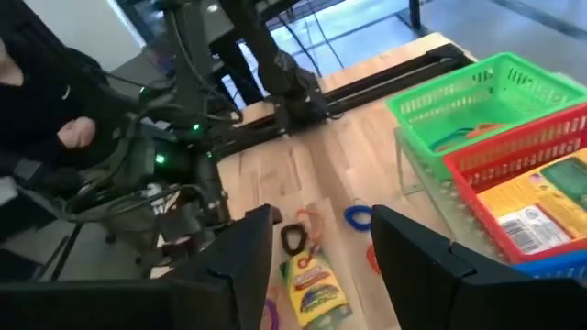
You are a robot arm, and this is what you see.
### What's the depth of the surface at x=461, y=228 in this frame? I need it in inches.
Depth: 11.1 inches.

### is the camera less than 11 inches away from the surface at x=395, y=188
No

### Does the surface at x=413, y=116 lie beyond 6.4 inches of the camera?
Yes

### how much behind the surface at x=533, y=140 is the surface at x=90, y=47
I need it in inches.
That's about 84.9 inches.

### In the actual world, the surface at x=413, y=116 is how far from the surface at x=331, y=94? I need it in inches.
Roughly 13.9 inches in a straight line.

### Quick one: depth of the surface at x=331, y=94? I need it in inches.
It's 27.8 inches away.

